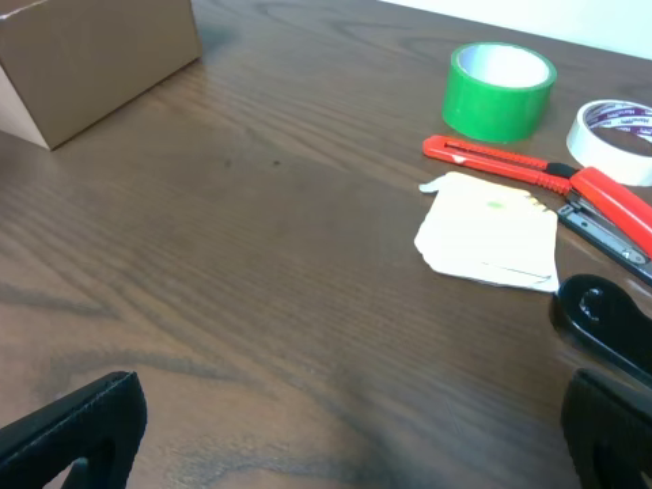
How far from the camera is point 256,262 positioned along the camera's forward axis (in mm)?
285

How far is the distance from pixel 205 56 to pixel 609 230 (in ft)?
1.364

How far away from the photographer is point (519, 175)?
330 millimetres

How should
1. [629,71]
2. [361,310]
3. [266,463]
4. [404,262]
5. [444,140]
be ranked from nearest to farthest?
[266,463], [361,310], [404,262], [444,140], [629,71]

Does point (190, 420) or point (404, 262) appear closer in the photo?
point (190, 420)

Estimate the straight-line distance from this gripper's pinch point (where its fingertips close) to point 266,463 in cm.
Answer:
13.2

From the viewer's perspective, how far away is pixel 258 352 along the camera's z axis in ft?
0.795

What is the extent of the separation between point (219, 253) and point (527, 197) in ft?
0.695

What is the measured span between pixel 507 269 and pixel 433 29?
15.30 inches

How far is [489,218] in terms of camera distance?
11.05 inches

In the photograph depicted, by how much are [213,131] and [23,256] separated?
169 mm

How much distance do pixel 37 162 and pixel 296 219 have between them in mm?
215

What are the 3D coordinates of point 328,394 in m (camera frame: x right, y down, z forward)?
(0.001, 0.077, 0.226)

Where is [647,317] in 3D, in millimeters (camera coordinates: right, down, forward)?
(180, 41, 235)

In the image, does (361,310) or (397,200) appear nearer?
(361,310)

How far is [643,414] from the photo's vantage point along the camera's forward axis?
67 millimetres

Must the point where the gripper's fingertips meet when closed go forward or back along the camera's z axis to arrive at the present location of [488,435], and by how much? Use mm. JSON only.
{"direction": "forward", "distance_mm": 115}

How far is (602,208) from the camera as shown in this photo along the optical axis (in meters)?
0.271

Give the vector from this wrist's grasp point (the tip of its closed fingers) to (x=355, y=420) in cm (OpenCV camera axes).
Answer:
(1.0, 5.2, 12.2)

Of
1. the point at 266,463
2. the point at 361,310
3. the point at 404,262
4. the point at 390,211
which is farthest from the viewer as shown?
the point at 390,211

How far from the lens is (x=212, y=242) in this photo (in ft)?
0.973

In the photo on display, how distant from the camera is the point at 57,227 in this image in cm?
30.7

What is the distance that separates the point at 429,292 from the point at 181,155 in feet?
0.739

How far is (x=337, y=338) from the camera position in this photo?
0.247 metres

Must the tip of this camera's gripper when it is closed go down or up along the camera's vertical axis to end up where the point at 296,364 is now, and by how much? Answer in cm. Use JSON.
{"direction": "down", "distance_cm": 3.0}

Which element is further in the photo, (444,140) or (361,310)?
(444,140)

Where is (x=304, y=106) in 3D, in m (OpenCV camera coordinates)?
(-0.019, -0.127, 0.408)
